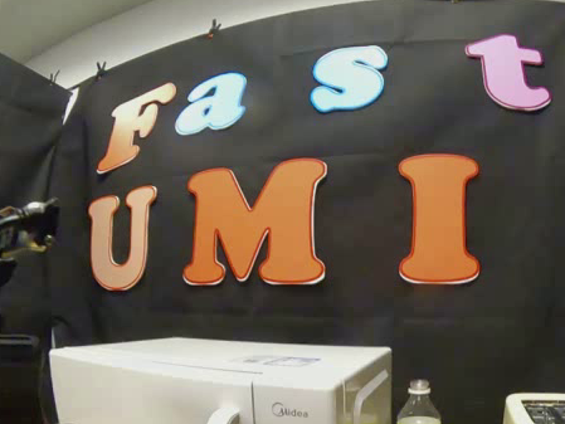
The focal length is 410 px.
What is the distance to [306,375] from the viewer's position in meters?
0.34

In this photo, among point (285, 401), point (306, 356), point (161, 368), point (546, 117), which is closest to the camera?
point (285, 401)

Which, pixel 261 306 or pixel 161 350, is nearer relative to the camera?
pixel 161 350

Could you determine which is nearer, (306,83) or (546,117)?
(546,117)

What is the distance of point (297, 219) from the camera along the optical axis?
2.794 ft

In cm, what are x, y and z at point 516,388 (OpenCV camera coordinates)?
(43.1, 36.6, 58.4)

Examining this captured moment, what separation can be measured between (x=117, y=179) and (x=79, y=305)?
0.43 metres

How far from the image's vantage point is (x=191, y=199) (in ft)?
3.23

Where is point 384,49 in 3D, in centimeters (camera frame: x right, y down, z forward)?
(21.8, -48.2, 92.8)

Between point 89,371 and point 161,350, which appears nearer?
point 89,371

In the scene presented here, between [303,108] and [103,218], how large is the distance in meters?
0.66

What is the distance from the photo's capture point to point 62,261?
1163mm

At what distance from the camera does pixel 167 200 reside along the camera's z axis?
101.8 centimetres

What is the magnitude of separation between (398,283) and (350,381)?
43.3cm

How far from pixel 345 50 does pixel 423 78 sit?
232 millimetres

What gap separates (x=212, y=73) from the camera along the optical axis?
3.689 ft

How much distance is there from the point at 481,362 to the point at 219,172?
0.76 m

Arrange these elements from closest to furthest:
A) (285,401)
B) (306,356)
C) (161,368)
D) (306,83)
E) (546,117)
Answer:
1. (285,401)
2. (161,368)
3. (306,356)
4. (546,117)
5. (306,83)

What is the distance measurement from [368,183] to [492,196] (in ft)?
0.84

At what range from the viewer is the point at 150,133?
3.728 ft

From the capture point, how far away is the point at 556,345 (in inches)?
22.77

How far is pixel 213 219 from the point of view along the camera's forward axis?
3.075 feet

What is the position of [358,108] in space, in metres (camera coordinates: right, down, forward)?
(0.156, -0.274, 0.888)
